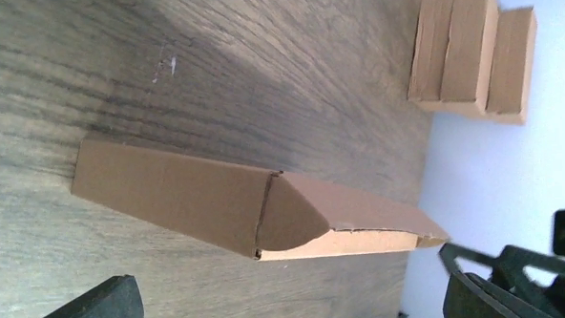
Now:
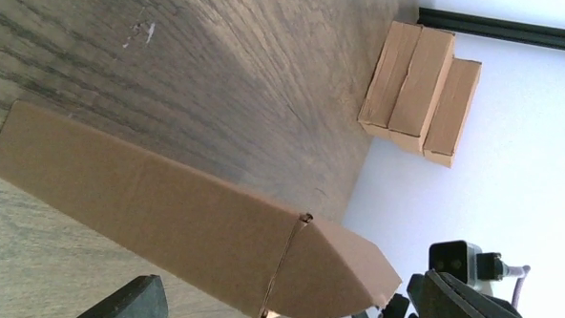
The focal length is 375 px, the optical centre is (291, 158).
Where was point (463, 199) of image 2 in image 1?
[548, 155]
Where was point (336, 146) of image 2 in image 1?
[389, 129]
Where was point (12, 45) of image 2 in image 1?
[71, 100]
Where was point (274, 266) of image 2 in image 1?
[257, 215]
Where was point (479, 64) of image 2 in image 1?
[531, 9]
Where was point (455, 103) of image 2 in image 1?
[512, 57]
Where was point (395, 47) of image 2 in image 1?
[431, 17]
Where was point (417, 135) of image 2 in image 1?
[473, 98]
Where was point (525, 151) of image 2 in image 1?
out of view
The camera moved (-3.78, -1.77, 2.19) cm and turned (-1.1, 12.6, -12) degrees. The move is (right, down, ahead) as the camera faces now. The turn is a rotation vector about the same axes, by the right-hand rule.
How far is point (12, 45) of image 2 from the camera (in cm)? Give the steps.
Same point in image 1: (71, 100)
Lens distortion: small
Corrected for the turn = (71, 100) rotated by (1.1, -12.6, 12) degrees = (-37, 20)
Shift in x = -37 − 12 = -49 px
Pixels from centre = -37 − 291 = -328 px
Depth = (focal length × move right − pixels from centre × move ahead) / shift = (375 × (-3.78) − (-328) × 2.19) / (-49) = (-1417.5 − (-718.32)) / (-49) = -699.18 / (-49) = 14.3 cm
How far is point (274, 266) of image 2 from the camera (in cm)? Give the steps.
Same point in image 1: (257, 215)
Lens distortion: small
Corrected for the turn = (257, 215) rotated by (1.1, -12.6, 12) degrees = (160, 193)
Shift in x = 160 − 274 = -114 px
Pixels from centre = 160 − 291 = -131 px
Depth = (focal length × move right − pixels from centre × move ahead) / shift = (375 × (-3.78) − (-131) × 2.19) / (-114) = (-1417.5 − (-286.89)) / (-114) = -1130.61 / (-114) = 9.9 cm
